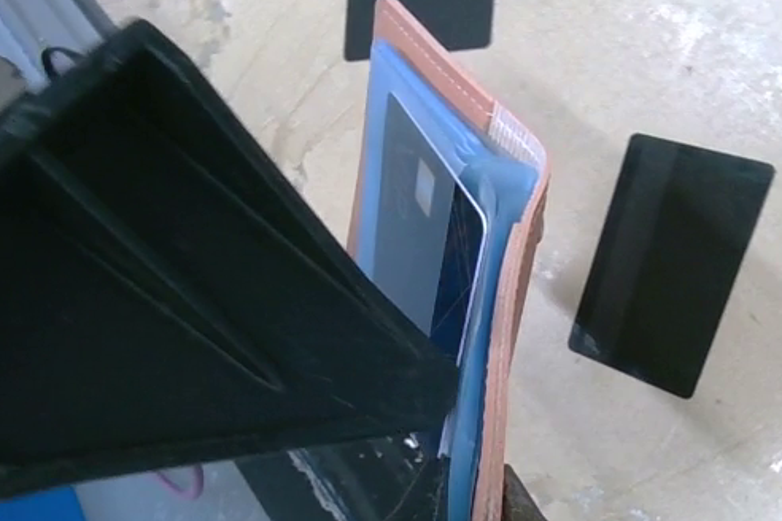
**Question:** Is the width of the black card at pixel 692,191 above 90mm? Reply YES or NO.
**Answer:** NO

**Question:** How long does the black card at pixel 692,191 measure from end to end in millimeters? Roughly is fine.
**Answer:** 84mm

